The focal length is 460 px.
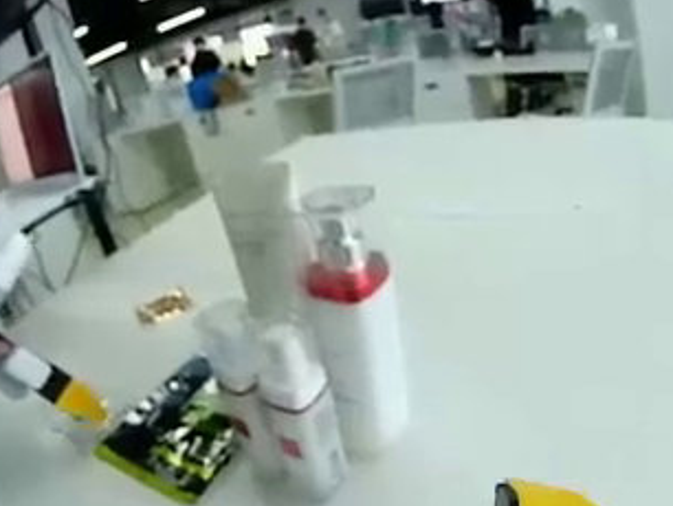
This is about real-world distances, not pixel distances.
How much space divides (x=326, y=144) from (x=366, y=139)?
0.112m

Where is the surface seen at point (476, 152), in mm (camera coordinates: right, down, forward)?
(274, -188, 853)

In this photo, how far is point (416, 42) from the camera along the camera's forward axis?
4.344 metres

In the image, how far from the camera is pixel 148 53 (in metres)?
4.609

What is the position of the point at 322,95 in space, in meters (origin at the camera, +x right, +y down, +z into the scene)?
(-0.055, -0.927, 2.654)

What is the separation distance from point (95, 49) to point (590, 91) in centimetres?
487.7

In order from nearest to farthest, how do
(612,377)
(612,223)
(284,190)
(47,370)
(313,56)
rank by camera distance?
(284,190) → (47,370) → (612,377) → (612,223) → (313,56)

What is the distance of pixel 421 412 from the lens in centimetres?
31.0

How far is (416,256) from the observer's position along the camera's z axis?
52.4cm

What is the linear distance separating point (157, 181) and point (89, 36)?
2.277 metres

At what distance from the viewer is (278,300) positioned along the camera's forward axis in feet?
0.860

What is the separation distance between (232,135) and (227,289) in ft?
8.648

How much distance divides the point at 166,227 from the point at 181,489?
61.8 centimetres

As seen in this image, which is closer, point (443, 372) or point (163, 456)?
point (163, 456)

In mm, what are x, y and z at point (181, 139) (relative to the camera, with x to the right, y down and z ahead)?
(-1270, -967, 3669)

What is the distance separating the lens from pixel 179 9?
14.940 ft

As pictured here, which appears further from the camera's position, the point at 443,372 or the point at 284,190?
the point at 443,372

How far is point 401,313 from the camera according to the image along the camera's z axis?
42.6cm

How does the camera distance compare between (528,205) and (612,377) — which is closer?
(612,377)

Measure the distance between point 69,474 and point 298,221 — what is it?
0.266m

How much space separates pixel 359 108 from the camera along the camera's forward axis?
77.32 inches

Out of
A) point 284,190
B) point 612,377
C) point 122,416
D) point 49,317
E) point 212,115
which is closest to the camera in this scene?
point 284,190

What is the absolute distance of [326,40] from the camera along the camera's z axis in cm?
478.4
